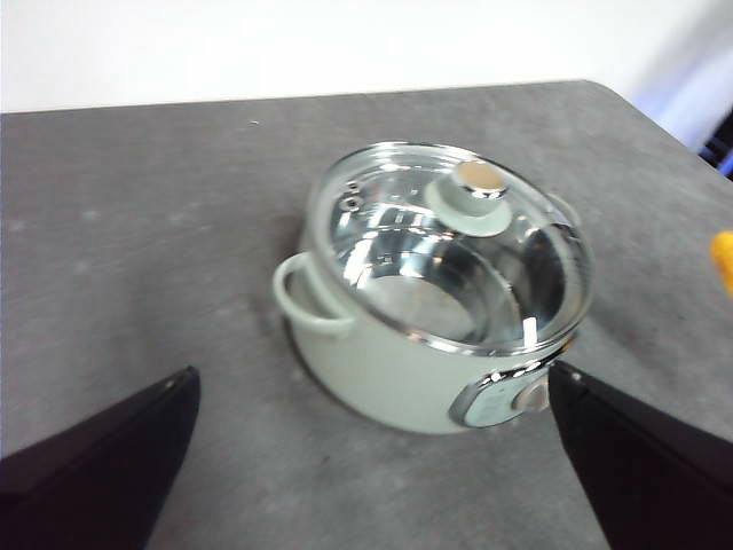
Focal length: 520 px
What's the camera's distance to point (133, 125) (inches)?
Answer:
25.4
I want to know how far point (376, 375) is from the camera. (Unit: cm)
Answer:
38.0
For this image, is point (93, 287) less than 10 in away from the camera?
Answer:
nope
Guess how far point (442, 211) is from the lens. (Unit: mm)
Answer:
390
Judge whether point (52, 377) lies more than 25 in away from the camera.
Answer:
nope
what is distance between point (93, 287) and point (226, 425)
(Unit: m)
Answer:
0.186
